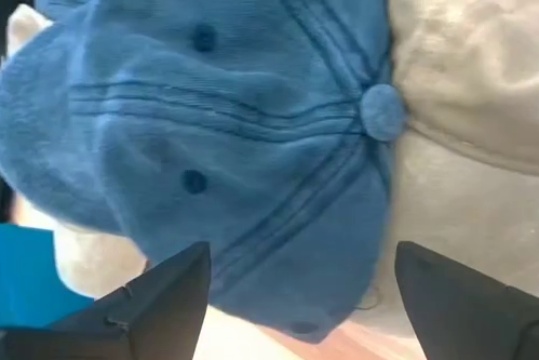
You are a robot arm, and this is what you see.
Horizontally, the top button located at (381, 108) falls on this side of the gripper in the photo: right
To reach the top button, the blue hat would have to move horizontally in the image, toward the right.
